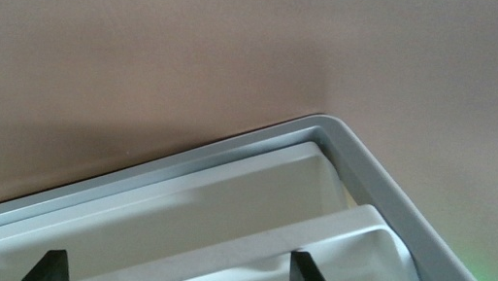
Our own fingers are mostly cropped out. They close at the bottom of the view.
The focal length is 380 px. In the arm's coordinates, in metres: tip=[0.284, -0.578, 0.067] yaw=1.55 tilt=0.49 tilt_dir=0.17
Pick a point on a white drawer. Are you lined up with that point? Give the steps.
White drawer: pixel (210, 214)
Spot straight below the gripper: (179, 272)
Error right in the picture ≈ 0.019 m
Error up in the picture ≈ -0.015 m (measured in the arm's xy plane; from this camera angle, the point appears above the landing spot)
Picture right, in the arm's axes = (cos(yaw), sin(yaw)) = (cos(1.55), sin(1.55)) = (0.021, 1.000)
Picture up, in the arm's axes = (-sin(yaw), cos(yaw)) = (-1.000, 0.021)
Move = error right × picture right + error up × picture up = 0.019 × (0.021, 1.000) + (-0.015) × (-1.000, 0.021) = (0.015, 0.019) m
Target = tip + move = (0.284, -0.578) + (0.015, 0.019) = (0.299, -0.559) m
Distance to move = √(0.015² + 0.019²) = 0.024 m
Lined up (within 0.02 m)? 0.024 ≥ 0.02, so no
